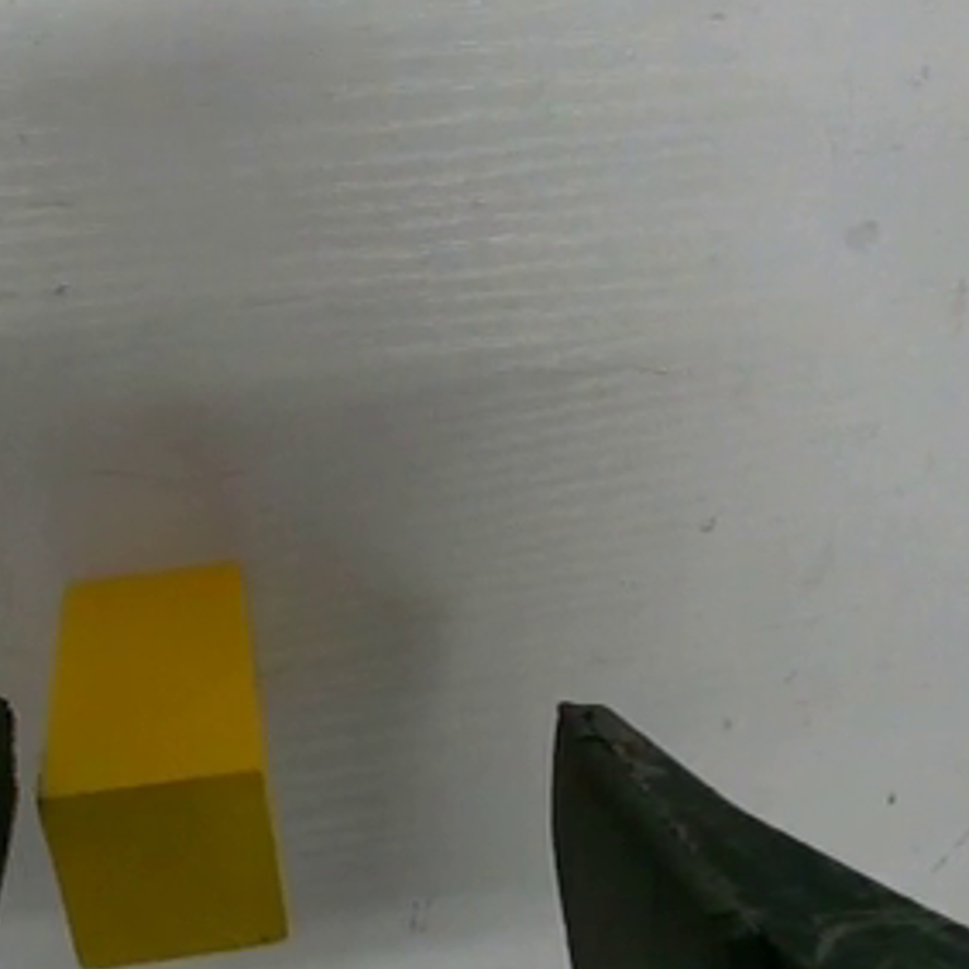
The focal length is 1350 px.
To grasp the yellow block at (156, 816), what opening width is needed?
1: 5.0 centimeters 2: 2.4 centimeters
2
